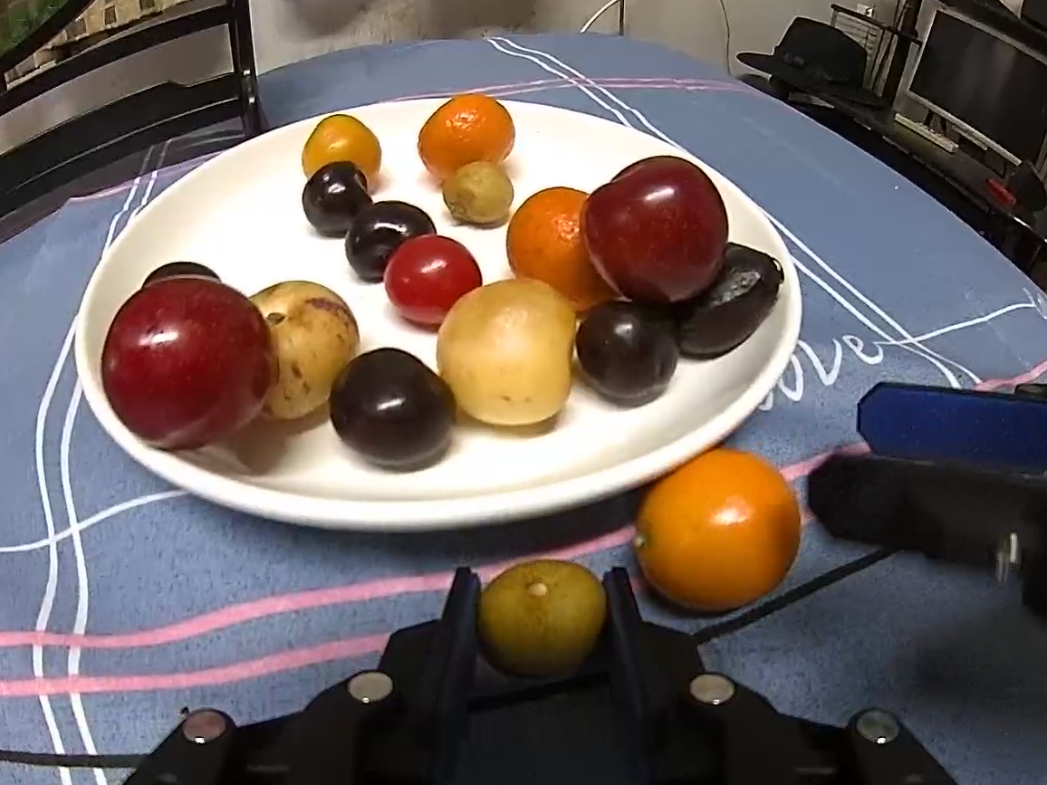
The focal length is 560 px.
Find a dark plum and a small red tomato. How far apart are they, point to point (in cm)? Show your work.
Dark plum: pixel (394, 412), depth ≈ 12.5 cm
Small red tomato: pixel (429, 273), depth ≈ 15.9 cm
Gap across the image ≈ 4.3 cm
Depth gap = 15.9 - 12.5 = 3.4 cm
Distance = √(gap across the image² + depth gap²) = √(4.3² + 3.4²) = 5.5 cm
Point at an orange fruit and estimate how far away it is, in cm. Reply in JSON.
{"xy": [716, 539], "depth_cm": 11.1}
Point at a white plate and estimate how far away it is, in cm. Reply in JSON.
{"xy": [233, 215], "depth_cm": 20.5}
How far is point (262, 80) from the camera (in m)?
0.378
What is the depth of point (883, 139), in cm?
80.0
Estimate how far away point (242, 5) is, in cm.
22.2
